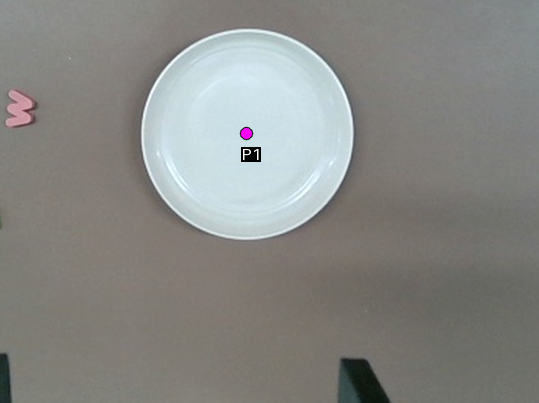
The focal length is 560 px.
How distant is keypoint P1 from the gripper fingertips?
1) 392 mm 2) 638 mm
1) 392 mm

